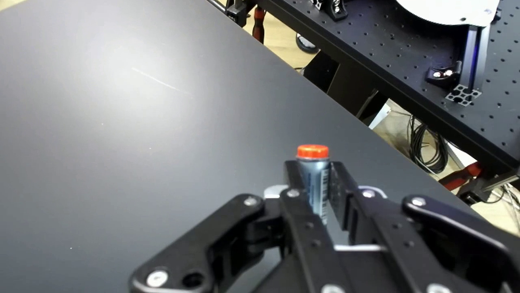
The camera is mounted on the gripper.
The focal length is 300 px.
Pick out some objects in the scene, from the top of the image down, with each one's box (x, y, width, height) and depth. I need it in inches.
- black perforated metal table: [257, 0, 263, 172]; 18.1 in
- black bracket: [457, 168, 63, 38]; 16.7 in

